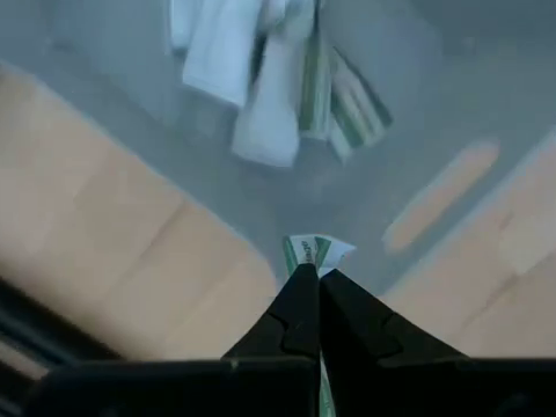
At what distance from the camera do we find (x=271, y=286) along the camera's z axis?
0.746ft

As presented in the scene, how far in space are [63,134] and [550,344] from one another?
327mm

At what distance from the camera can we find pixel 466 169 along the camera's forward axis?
20.6cm

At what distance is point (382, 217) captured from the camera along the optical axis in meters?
0.21

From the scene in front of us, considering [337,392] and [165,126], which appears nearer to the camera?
[337,392]

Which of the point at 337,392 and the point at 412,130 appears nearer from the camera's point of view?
the point at 337,392

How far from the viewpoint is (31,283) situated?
22.0 centimetres

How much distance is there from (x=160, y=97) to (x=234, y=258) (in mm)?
97

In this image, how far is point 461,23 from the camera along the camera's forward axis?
175 mm

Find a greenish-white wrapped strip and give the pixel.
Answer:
(317, 248)

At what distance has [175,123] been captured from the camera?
0.19 m

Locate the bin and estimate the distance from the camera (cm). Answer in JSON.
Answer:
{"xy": [461, 104], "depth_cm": 18.9}

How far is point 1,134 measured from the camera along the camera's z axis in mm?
193

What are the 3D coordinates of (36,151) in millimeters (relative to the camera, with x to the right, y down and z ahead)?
(-127, -30, 197)

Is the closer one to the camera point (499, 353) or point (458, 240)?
point (458, 240)

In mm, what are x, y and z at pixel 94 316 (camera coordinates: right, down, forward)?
(-113, 67, 229)

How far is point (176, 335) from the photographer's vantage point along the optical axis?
0.23m

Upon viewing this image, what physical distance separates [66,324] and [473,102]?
26.3 cm

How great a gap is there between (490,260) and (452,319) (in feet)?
0.15
